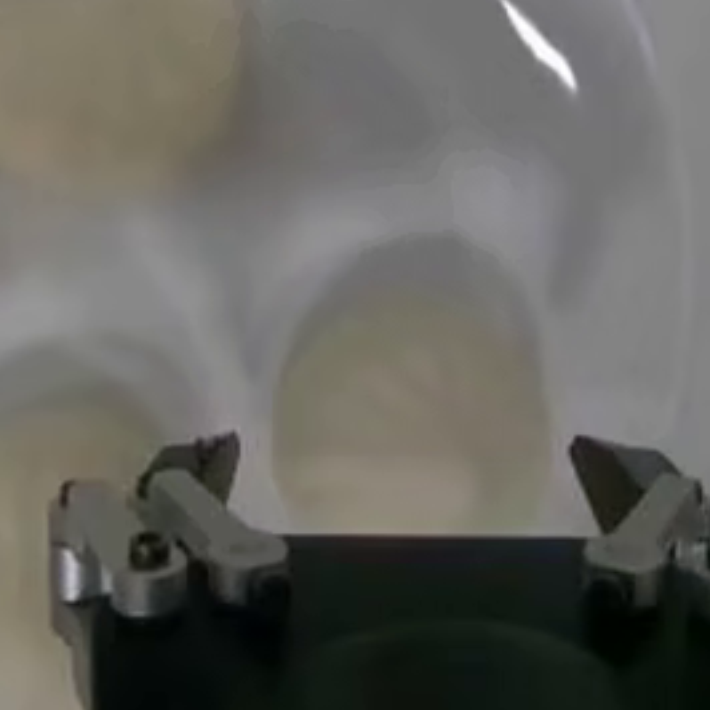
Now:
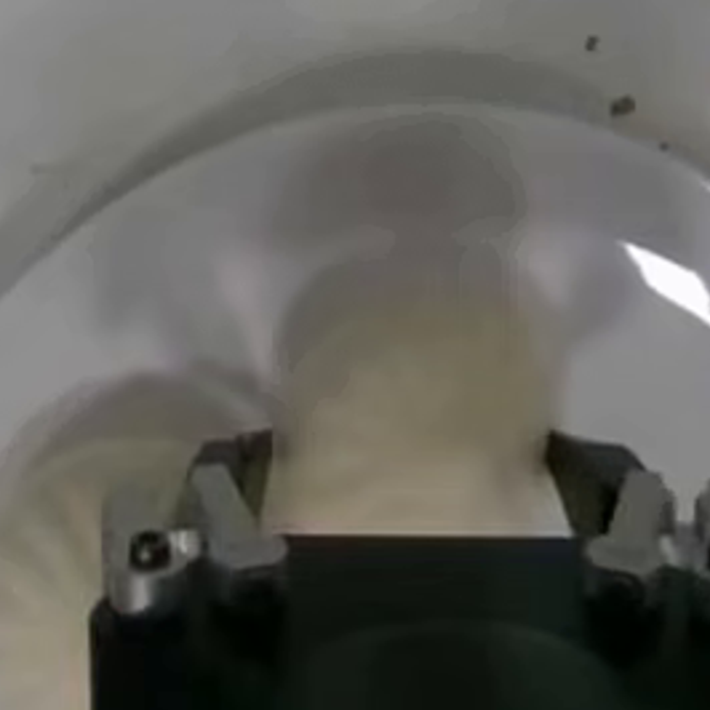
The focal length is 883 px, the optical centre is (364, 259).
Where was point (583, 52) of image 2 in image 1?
out of view
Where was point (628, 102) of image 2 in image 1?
out of view
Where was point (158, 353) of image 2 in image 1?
out of view
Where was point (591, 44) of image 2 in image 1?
out of view
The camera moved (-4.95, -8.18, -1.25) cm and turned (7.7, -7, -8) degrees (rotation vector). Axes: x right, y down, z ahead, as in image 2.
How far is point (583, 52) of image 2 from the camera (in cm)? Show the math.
Same point in image 1: out of view, so can't triangulate
Estimated depth ≈ 27.3 cm
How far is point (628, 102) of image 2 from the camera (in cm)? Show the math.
Same point in image 1: out of view, so can't triangulate
Estimated depth ≈ 27.5 cm
